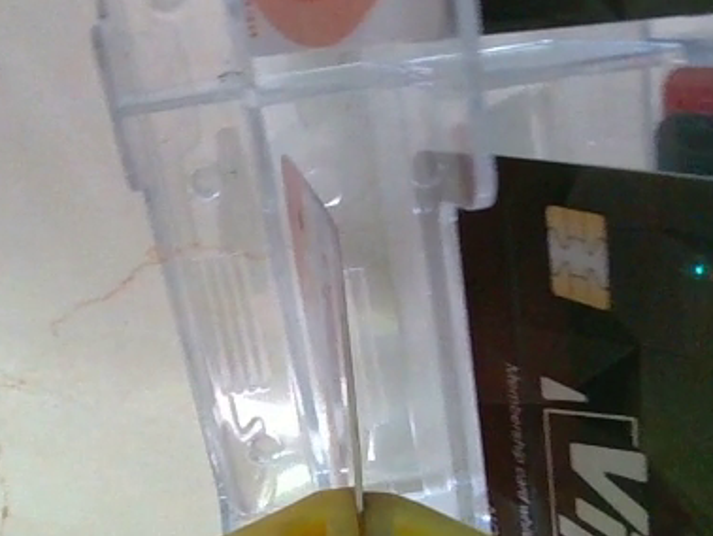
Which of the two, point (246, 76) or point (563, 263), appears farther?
point (246, 76)

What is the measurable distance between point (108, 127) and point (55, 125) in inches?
0.41

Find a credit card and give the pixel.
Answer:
(325, 302)

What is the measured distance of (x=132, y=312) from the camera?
0.16 meters

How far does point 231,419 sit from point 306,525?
88 millimetres

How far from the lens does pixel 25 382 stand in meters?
0.16

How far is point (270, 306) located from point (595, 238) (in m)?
0.09

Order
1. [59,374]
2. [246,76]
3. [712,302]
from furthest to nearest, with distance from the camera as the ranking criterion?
[59,374], [246,76], [712,302]

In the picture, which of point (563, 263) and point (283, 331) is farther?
point (283, 331)

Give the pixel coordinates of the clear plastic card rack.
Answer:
[178, 168]

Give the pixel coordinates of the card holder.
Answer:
[297, 72]

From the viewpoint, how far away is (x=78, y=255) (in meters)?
0.15

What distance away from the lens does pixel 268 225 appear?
0.496 feet

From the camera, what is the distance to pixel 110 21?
139mm

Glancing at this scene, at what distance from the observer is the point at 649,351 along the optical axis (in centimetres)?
7.9

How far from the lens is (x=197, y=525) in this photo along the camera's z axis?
0.18 m

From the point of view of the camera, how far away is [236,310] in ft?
0.52

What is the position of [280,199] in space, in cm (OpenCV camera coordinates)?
(-1.5, -1.4, 14.9)

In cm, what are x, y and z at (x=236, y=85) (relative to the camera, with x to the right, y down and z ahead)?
(-2.3, -3.5, 14.2)

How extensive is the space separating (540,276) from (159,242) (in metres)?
0.09
